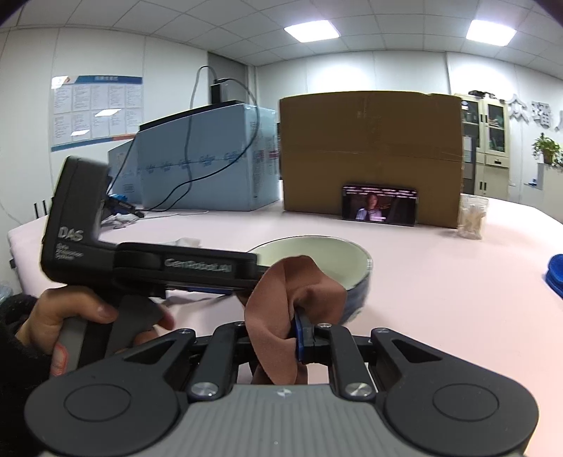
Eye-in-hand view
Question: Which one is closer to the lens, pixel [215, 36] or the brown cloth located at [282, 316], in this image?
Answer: the brown cloth located at [282, 316]

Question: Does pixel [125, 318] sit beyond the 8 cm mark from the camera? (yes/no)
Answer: yes

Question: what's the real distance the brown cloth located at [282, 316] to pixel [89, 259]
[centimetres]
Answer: 11.7 cm

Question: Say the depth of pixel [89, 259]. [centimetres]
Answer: 12.5 cm

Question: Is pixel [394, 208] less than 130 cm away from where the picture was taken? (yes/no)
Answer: yes

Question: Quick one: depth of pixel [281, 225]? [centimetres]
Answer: 54.3 cm

